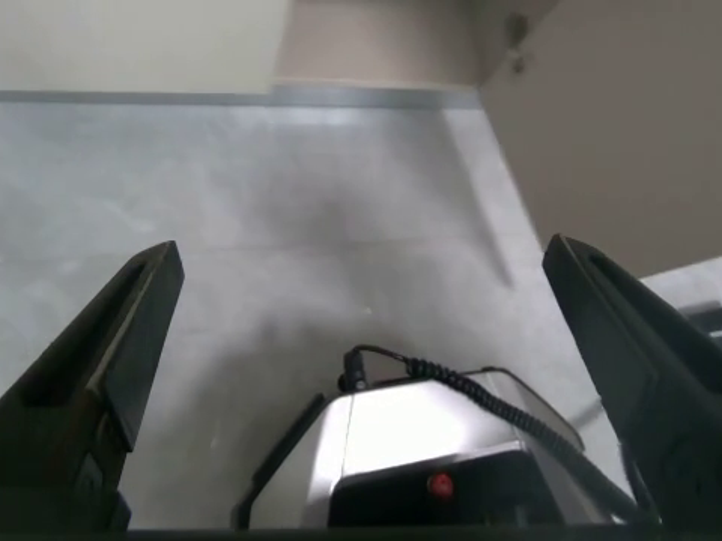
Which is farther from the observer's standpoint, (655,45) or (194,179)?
(194,179)

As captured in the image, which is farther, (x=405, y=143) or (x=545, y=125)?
(x=405, y=143)

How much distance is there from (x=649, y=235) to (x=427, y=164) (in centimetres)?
42.1

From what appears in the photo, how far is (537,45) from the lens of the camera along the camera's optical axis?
739 mm

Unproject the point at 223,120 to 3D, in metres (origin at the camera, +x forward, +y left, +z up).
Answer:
(0.814, 0.235, 0.254)

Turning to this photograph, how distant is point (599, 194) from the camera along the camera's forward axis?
0.678 m

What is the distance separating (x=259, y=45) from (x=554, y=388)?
76.5 centimetres

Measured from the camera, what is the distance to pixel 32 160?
708mm

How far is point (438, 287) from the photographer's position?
884 mm

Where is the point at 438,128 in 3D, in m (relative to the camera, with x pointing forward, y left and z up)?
(0.948, -0.147, 0.273)

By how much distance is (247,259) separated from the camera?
2.592 feet

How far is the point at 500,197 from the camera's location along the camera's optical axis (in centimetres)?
96.3

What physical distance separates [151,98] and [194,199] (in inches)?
7.03

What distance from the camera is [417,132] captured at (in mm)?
933

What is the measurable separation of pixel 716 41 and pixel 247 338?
0.693 meters

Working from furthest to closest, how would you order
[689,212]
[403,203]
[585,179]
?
[403,203]
[585,179]
[689,212]

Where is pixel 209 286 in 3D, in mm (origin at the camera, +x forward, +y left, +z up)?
(761, 242, -25)

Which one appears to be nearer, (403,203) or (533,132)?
(533,132)

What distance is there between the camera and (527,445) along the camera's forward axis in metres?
0.563

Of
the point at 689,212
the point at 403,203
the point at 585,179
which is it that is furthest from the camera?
the point at 403,203

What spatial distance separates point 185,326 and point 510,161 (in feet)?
1.922

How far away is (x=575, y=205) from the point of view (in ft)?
2.333

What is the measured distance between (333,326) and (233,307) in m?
0.165
